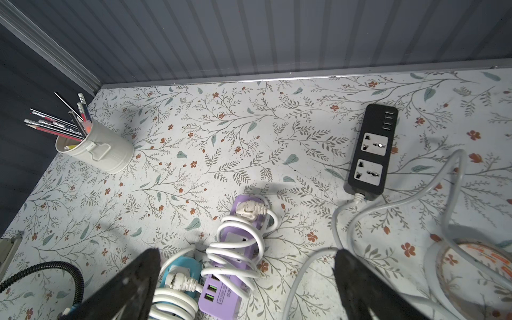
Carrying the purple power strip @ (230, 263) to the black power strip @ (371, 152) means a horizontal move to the right in the frame.
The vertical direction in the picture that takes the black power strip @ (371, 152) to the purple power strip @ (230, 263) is down.
